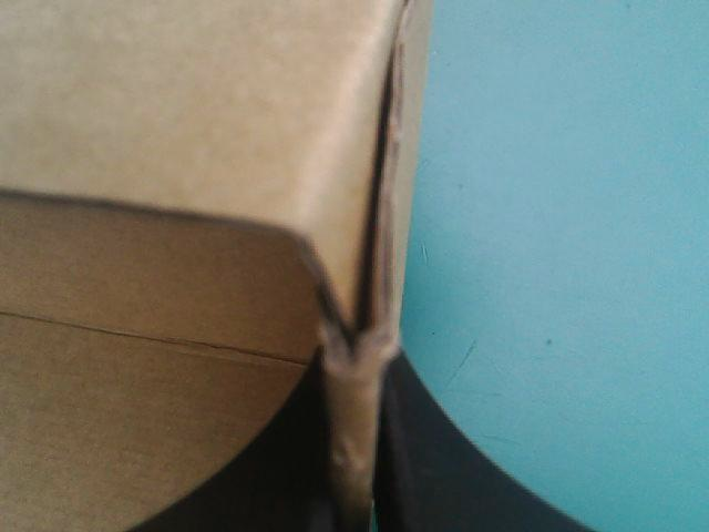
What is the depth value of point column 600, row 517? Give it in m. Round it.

Its depth is about 0.27m.

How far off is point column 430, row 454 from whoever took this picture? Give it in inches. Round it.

About 3in.

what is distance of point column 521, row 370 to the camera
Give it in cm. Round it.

It's roughly 27cm from the lens.

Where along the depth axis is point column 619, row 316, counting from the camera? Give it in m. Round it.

Maybe 0.27m.

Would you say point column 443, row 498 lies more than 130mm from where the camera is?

nope

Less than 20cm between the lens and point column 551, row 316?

nope

